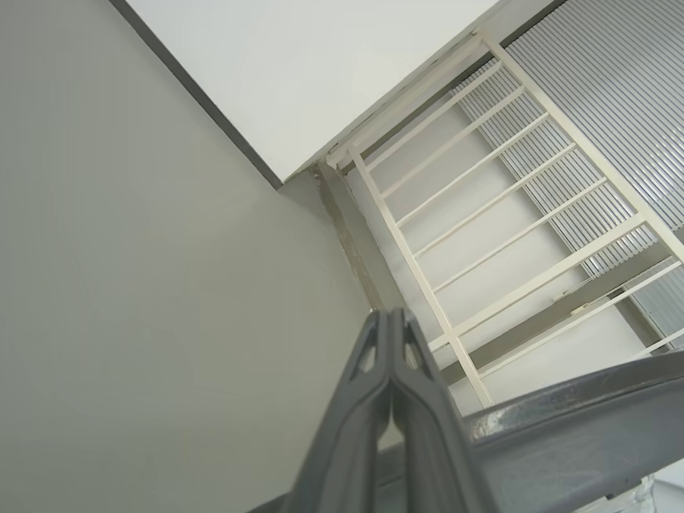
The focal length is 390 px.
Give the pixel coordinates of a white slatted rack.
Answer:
(518, 213)

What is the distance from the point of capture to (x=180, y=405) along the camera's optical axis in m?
0.673

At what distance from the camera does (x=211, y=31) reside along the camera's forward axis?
124.6 centimetres

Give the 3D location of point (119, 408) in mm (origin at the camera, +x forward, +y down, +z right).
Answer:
(605, 222, -322)

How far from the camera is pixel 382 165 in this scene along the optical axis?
5.378ft

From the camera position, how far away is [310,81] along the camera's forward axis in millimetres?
1291

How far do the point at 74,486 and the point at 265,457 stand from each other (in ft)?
0.998

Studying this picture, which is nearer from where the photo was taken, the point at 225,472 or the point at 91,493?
the point at 91,493

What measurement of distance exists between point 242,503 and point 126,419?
22.3 cm

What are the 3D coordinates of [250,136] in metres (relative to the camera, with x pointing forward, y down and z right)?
(1.382, -0.414, -0.314)

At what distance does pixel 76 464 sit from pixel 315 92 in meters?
1.153

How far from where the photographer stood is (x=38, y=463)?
495 mm

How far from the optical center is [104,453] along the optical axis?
0.554 meters

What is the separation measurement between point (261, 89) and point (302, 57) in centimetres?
17.1

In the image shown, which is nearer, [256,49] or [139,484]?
[139,484]

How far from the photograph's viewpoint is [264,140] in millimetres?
1387

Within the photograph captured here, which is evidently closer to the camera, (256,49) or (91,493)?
(91,493)

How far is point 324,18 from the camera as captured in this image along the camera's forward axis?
3.943ft
